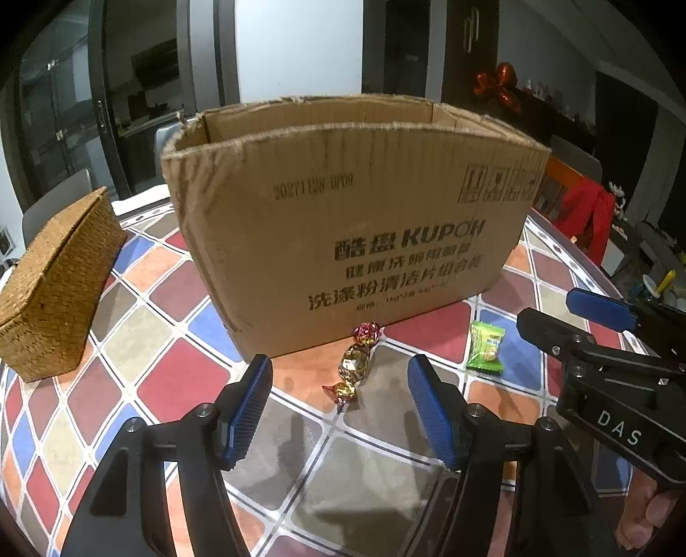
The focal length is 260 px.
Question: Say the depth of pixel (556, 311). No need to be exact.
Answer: about 21 centimeters

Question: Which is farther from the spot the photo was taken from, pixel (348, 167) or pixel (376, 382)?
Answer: pixel (376, 382)

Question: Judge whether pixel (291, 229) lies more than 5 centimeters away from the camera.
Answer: yep

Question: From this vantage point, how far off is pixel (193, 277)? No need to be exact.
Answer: about 25 centimeters

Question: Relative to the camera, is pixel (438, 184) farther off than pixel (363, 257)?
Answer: nope

